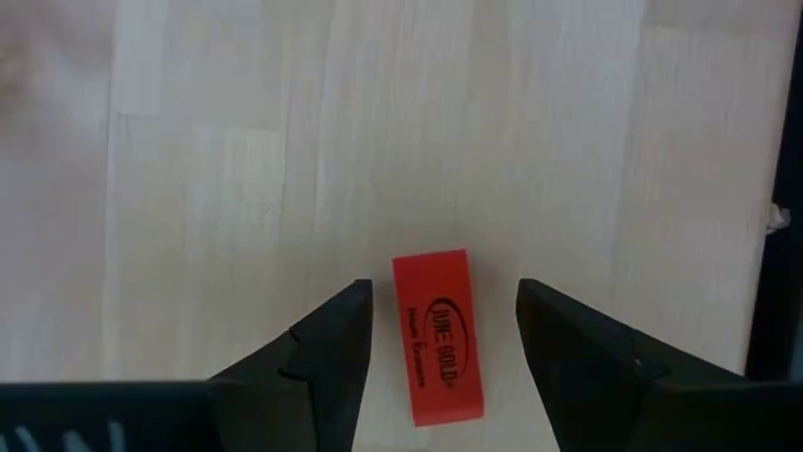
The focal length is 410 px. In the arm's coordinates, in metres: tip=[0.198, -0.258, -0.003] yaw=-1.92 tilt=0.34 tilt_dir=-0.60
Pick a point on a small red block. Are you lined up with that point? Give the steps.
Small red block: pixel (433, 278)
Spot straight below the gripper: (441, 299)
Gap right in the picture ~ -0.002 m
Gap up in the picture ~ 0.006 m
Picture right, in the arm's axes = (cos(yaw), sin(yaw)) = (cos(-1.92), sin(-1.92)) = (-0.342, -0.940)
Picture up, in the arm's axes = (-sin(yaw), cos(yaw)) = (0.940, -0.342)
Move = gap right * picture right + gap up * picture up = -0.002 * (-0.342, -0.940) + 0.006 * (0.940, -0.342) = (0.006, 0.000) m
New position = tip + move = (0.198, -0.258) + (0.006, 0.000) = (0.204, -0.258) m
Distance to move = sqrt(0.006**2 + 0.000**2) = 0.006 m
Lined up (within 0.02 m)? 0.006 < 0.02, so yes
